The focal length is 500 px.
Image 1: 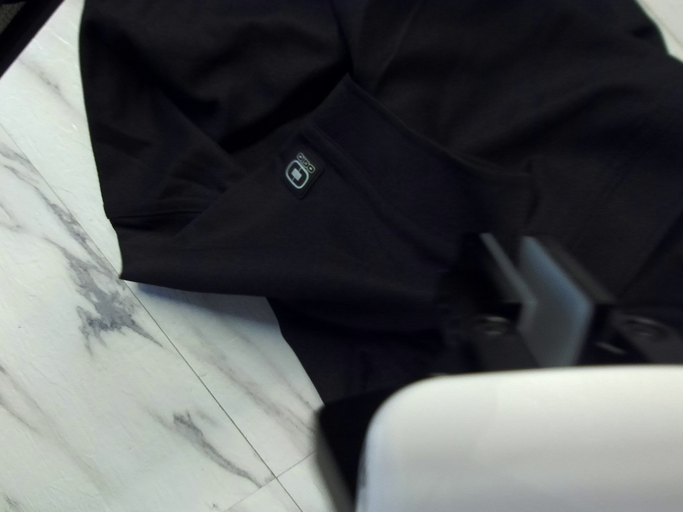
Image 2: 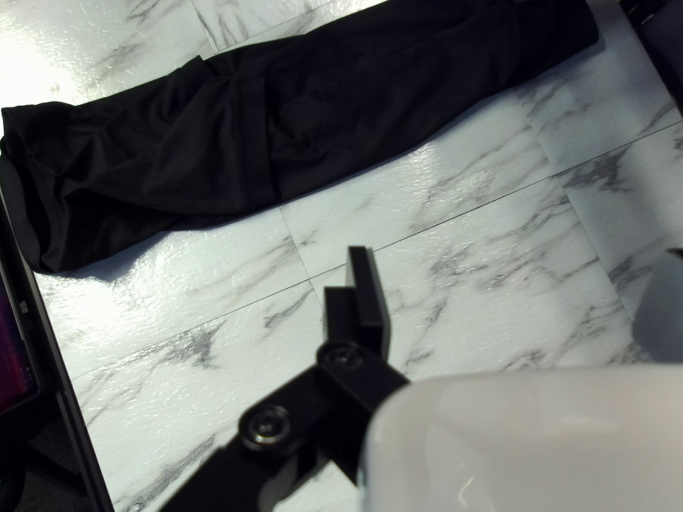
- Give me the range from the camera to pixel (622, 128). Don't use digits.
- sixty centimetres
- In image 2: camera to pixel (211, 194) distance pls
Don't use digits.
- fifty-seven centimetres
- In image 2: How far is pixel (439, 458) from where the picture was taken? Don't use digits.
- seven centimetres
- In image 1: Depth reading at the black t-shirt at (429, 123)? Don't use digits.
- twenty-four centimetres
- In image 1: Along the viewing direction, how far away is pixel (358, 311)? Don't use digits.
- twenty-six centimetres
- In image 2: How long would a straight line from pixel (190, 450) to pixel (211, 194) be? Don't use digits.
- twenty-nine centimetres
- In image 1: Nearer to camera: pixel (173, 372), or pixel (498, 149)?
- pixel (498, 149)
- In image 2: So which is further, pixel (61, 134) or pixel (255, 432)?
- pixel (61, 134)
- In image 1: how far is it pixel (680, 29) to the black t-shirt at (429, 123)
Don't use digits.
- twelve centimetres
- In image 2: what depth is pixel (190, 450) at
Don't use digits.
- fifty-five centimetres
